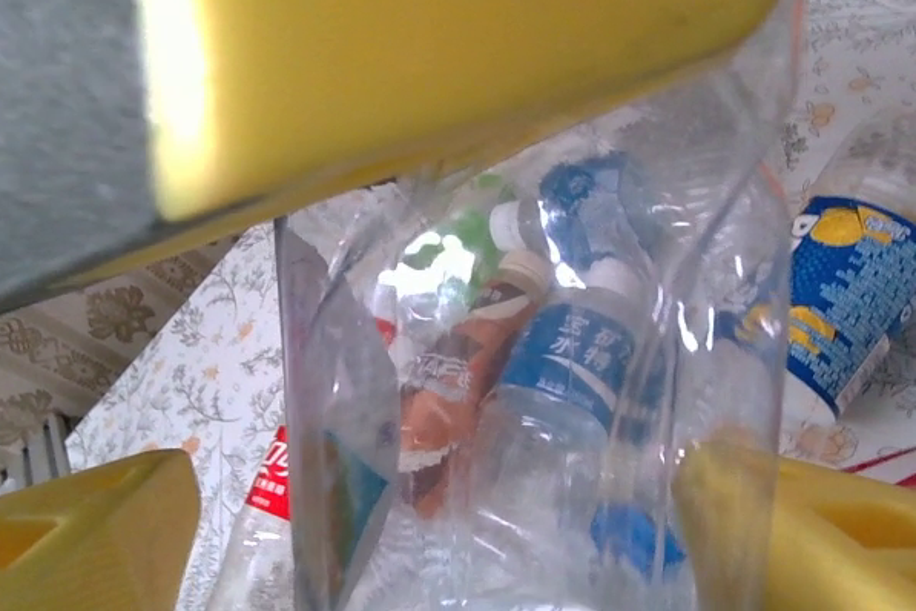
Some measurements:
If the wrist rolled 180 degrees so the camera is upside down, would the blue label near column 852, row 280 show up to the right or left of the red label near column 269, row 490?
A) right B) left
B

Viewing the camera frame correctly, on which side of the gripper is the blue label near column 852, row 280, right or left?
A) left B) right
B

